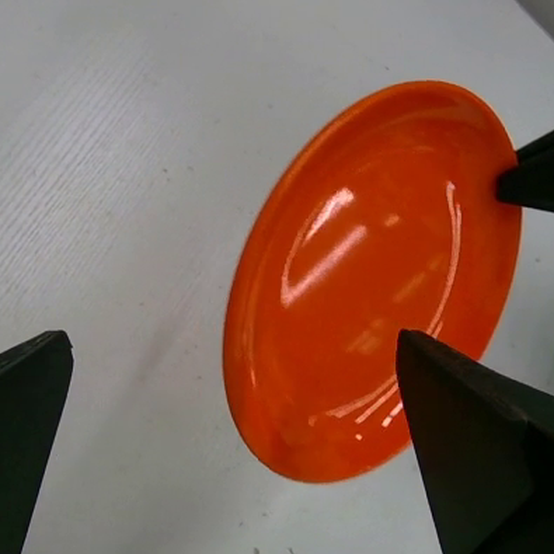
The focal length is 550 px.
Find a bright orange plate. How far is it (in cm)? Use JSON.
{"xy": [382, 236], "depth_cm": 19.5}
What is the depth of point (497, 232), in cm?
22.3
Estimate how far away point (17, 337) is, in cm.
33.2
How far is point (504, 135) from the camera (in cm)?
20.1
